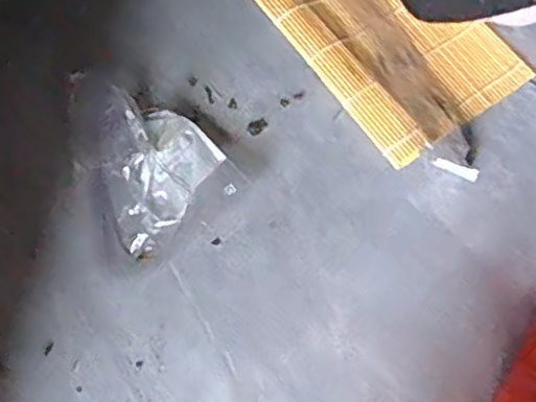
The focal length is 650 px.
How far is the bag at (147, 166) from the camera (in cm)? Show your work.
Edges: (68, 79), (212, 176)
Physical size ≈ 13.5 cm
Apparent size = √((212 - 68)² + (176 - 79)²) = 174 px
Depth = focal length × physical size / apparent size = 650 × 13.5 / 174 = 50.4 cm
